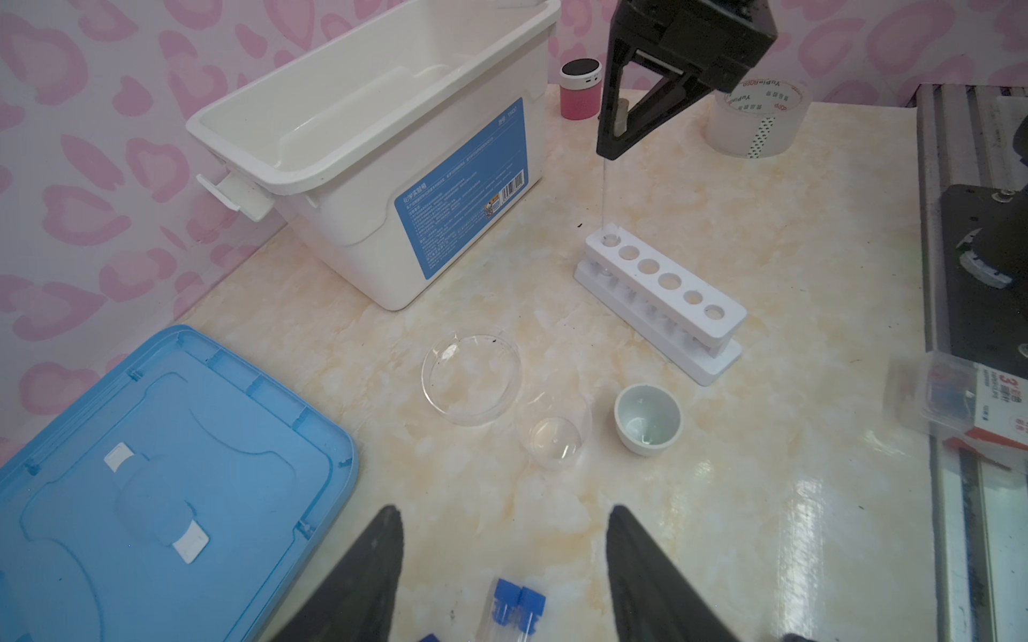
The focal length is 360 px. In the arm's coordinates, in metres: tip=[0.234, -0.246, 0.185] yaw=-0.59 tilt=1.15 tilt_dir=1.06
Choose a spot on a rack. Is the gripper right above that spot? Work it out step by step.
Rack: at (662, 284)
Spot straight below the gripper: (545, 587)
Gap right in the picture ≈ 0.117 m
Gap up in the picture ≈ 0.189 m
Picture right, in the arm's axes = (cos(yaw), sin(yaw)) = (cos(-0.59), sin(-0.59)) = (0.831, -0.556)
Picture up, in the arm's axes = (-sin(yaw), cos(yaw)) = (0.556, 0.831)
Move = gap right × picture right + gap up × picture up = 0.117 × (0.831, -0.556) + 0.189 × (0.556, 0.831) = (0.202, 0.092) m
Goal = tip + move = (0.234, -0.246) + (0.202, 0.092) = (0.436, -0.154) m
Distance to move = √(0.202² + 0.092²) = 0.222 m
Lined up (within 0.02 m)? 0.222 ≥ 0.02, so no
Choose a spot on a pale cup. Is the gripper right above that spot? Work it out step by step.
Pale cup: at (648, 419)
Spot straight below the gripper: (545, 587)
Gap right in the picture ≈ 0.086 m
Gap up in the picture ≈ 0.093 m
Picture right, in the arm's axes = (cos(yaw), sin(yaw)) = (cos(-0.59), sin(-0.59)) = (0.831, -0.556)
Picture up, in the arm's axes = (-sin(yaw), cos(yaw)) = (0.556, 0.831)
Move = gap right × picture right + gap up × picture up = 0.086 × (0.831, -0.556) + 0.093 × (0.556, 0.831) = (0.123, 0.029) m
Goal = tip + move = (0.234, -0.246) + (0.123, 0.029) = (0.357, -0.217) m
Distance to move = √(0.123² + 0.029²) = 0.126 m
Lined up (within 0.02 m)? 0.126 ≥ 0.02, so no
